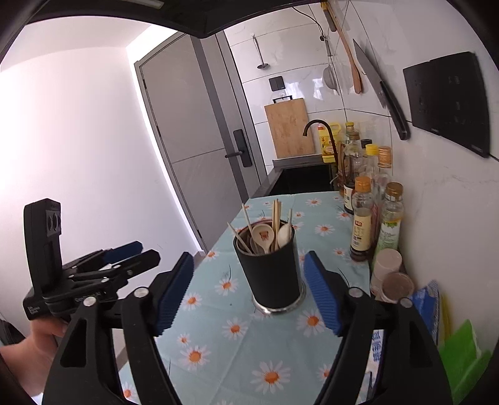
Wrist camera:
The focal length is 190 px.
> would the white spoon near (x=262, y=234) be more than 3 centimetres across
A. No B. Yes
B. Yes
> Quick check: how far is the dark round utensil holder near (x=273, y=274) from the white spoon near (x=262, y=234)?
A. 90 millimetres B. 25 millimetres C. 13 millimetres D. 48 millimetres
A. 90 millimetres
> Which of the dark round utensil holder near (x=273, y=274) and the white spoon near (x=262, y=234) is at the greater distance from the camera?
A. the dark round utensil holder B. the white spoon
B. the white spoon
